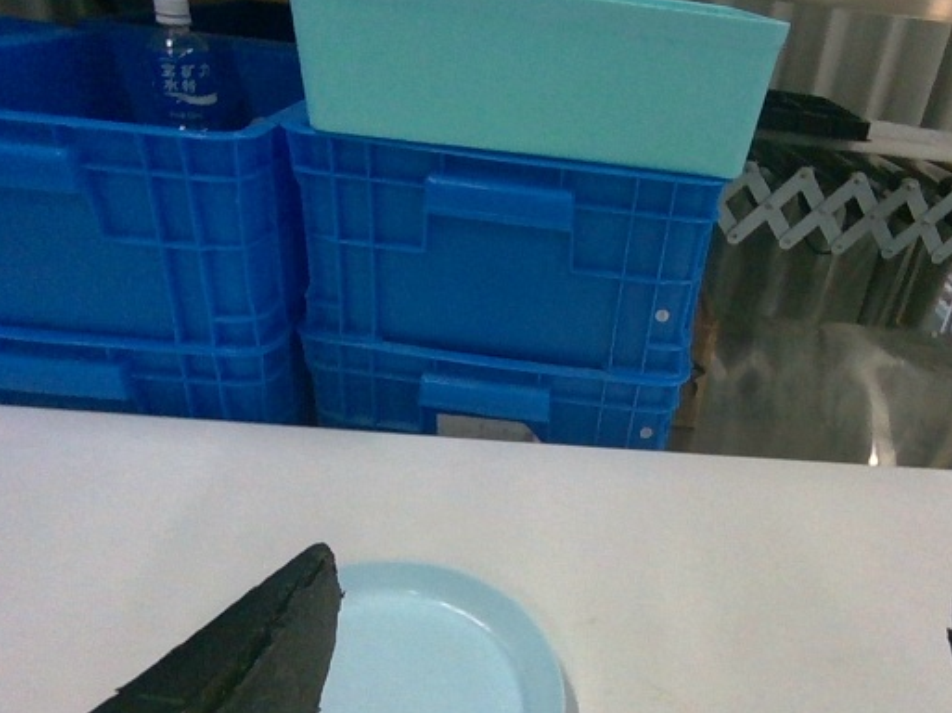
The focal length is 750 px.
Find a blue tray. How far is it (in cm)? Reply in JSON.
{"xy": [438, 706], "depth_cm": 36.6}
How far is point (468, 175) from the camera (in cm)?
51.1
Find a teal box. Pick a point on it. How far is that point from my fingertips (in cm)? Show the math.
Where the fingertips would meet: pixel (647, 576), depth ~ 10.1 cm
Teal box: pixel (531, 67), depth ~ 47.0 cm
Forward = object depth - fingertip depth = 47.0 - 10.1 = 36.9 cm
Right of the fingertips ~ -4.0 cm
Down from the fingertips ~ -23.9 cm
Straight-line distance = sqrt(forward**2 + right**2 + down**2) = sqrt(36.9**2 + (-4.0)**2 + (-23.9)**2) = 44.1 cm
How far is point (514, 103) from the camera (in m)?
0.482
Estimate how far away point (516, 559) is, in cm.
46.6
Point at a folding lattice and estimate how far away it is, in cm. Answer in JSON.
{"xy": [867, 214], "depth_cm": 143.3}
